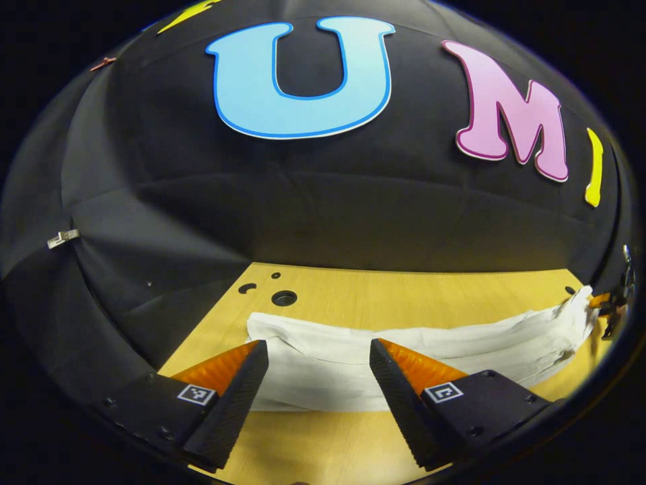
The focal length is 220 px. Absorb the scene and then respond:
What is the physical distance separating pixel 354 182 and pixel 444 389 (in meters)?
0.345

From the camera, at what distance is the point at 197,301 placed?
549mm

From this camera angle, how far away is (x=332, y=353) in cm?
28.5

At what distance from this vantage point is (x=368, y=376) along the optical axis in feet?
0.782

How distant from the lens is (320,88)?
24.0cm

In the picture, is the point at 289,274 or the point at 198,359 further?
the point at 289,274

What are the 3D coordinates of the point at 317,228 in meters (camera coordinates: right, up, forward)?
(-0.012, 0.034, 0.438)

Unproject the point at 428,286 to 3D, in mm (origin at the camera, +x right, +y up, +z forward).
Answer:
(248, -116, 453)

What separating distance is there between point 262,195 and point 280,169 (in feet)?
0.241

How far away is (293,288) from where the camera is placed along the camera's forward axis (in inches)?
18.64

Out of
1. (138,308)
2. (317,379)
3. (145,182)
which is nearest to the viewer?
(317,379)

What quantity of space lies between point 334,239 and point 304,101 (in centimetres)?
31.1

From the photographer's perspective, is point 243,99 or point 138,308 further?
point 138,308

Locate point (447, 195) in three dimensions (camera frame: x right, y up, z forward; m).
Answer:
(0.227, 0.097, 0.337)

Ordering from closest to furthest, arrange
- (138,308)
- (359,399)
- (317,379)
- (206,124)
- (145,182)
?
(359,399), (317,379), (206,124), (145,182), (138,308)

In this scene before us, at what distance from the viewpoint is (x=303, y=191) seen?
0.374 metres

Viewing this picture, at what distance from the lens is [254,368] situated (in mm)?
107

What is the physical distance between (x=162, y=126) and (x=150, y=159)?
94 mm

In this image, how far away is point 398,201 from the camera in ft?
1.195

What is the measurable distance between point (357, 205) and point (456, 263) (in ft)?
0.996

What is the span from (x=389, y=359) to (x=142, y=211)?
60.1 cm

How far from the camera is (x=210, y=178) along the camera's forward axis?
36.5 cm

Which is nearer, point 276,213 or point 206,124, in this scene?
point 206,124
